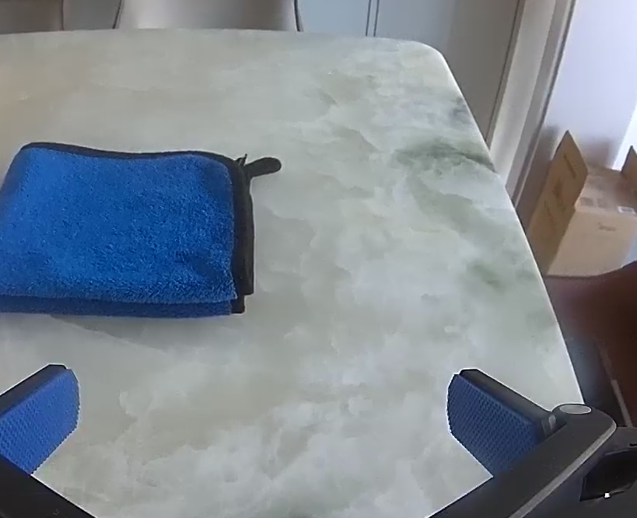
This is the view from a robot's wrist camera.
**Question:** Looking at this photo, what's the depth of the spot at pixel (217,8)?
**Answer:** 1129 millimetres or so.

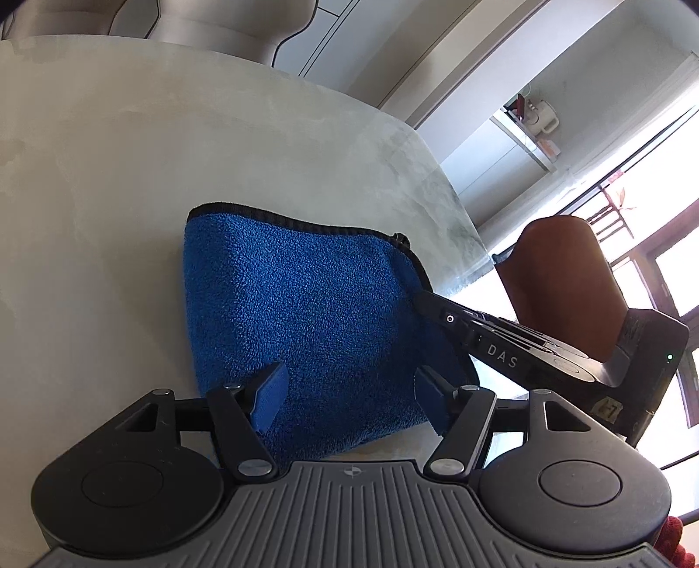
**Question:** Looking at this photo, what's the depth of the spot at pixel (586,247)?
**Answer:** 655 millimetres or so.

